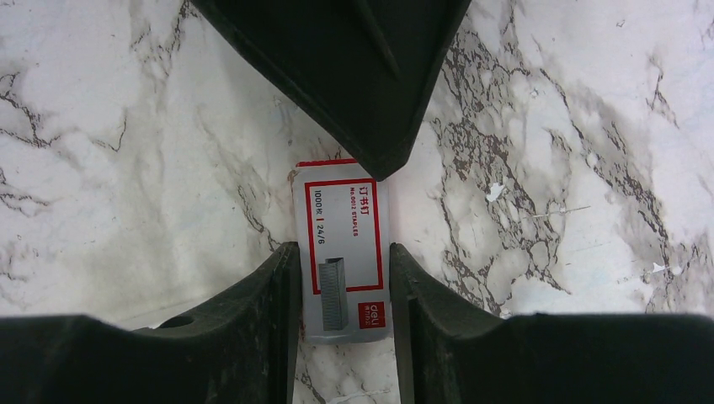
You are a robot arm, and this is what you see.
Q: Depth to the red-and-white box at (338, 195), please.
A: approximately 5 inches
